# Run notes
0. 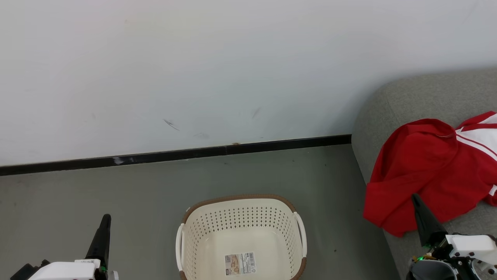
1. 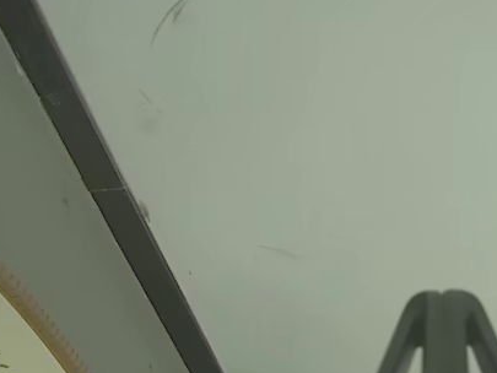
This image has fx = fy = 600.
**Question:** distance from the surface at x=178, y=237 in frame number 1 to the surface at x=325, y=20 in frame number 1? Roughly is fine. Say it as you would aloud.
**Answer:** two hundred seventy-five millimetres

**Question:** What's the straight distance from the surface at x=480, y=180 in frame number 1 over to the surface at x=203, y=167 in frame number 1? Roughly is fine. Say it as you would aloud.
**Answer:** two hundred fifty-nine millimetres

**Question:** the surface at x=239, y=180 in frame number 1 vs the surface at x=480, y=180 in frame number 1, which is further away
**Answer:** the surface at x=239, y=180 in frame number 1

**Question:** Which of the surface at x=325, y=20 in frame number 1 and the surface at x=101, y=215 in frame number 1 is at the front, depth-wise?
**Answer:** the surface at x=325, y=20 in frame number 1

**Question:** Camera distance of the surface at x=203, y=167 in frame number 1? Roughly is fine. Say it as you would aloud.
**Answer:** six hundred two millimetres

